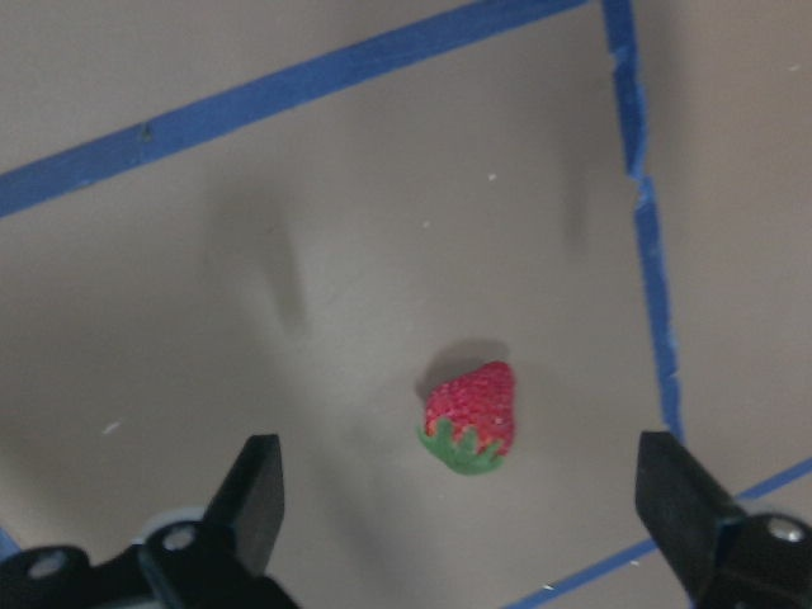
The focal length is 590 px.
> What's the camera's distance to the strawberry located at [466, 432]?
0.202 metres
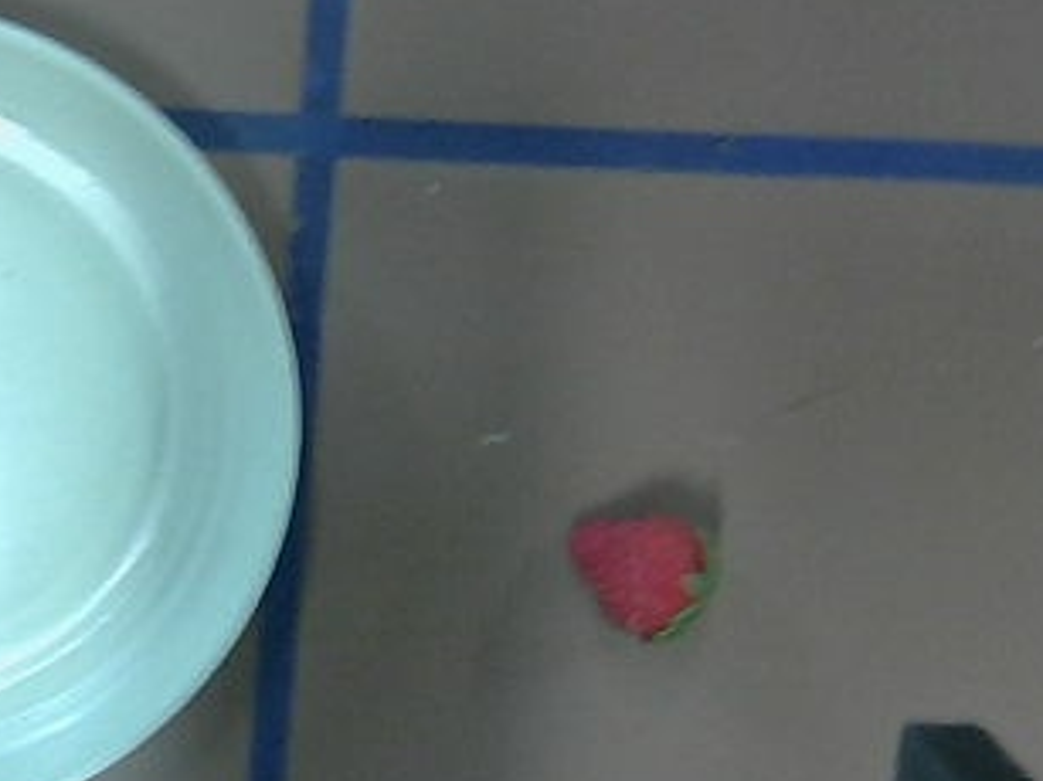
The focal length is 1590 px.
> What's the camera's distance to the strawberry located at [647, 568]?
0.392 metres
